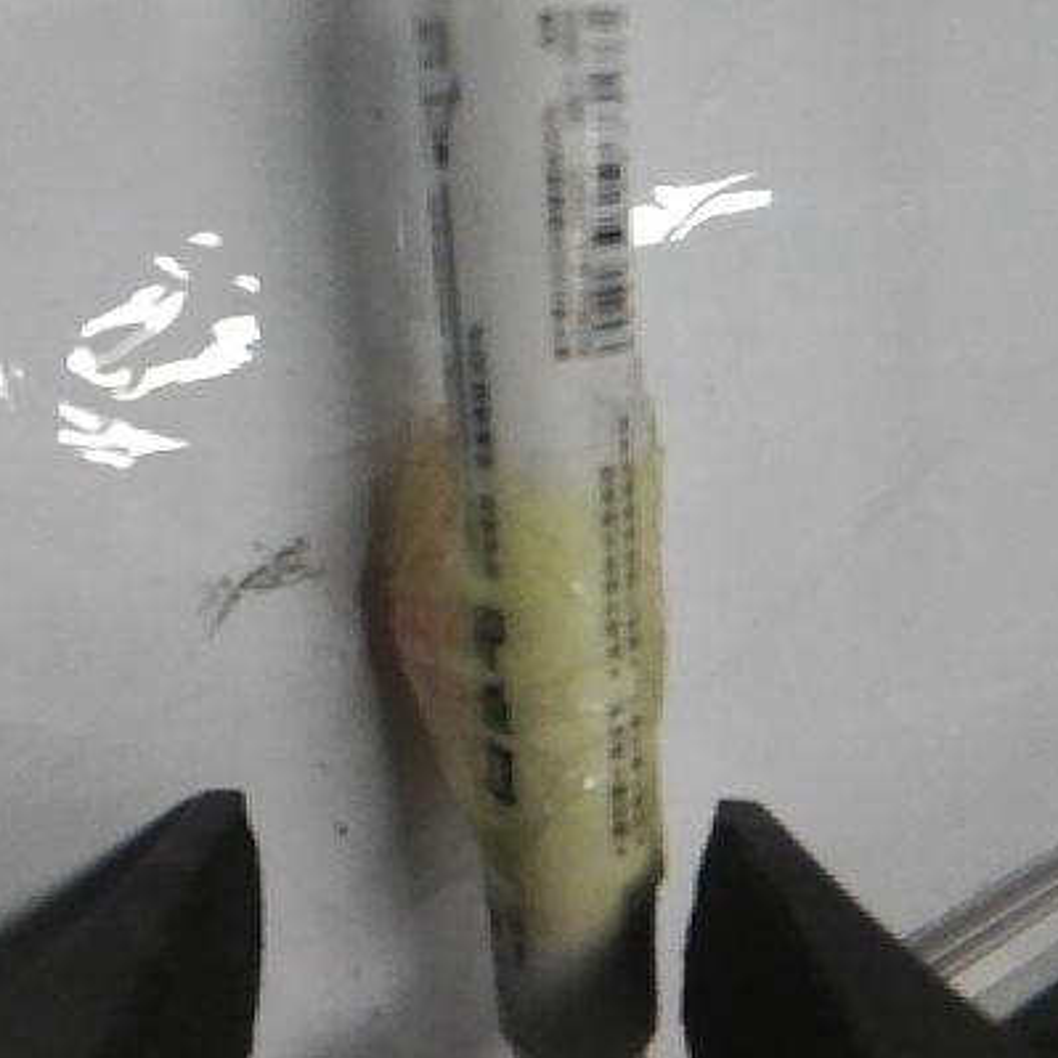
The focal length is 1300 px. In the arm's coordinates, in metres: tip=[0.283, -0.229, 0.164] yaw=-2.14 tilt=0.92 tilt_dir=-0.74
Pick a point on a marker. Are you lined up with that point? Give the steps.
Marker: pixel (544, 544)
Where the gripper would land if lowered straight down: (474, 889)
Offset right in the picture ≈ -0.002 m
Offset up in the picture ≈ 0.019 m
Picture right, in the arm's axes = (cos(yaw), sin(yaw)) = (cos(-2.14), sin(-2.14)) = (-0.539, -0.842)
Picture up, in the arm's axes = (-sin(yaw), cos(yaw)) = (0.842, -0.539)
Move = offset right * picture right + offset up * picture up = -0.002 * (-0.539, -0.842) + 0.019 * (0.842, -0.539) = (0.017, -0.009) m
Target = tip + move = (0.283, -0.229) + (0.017, -0.009) = (0.300, -0.238) m
Distance to move = sqrt(0.017^2 + (-0.009)^2) = 0.019 m
Lined up (within 0.02 m)? 0.019 < 0.02, so yes
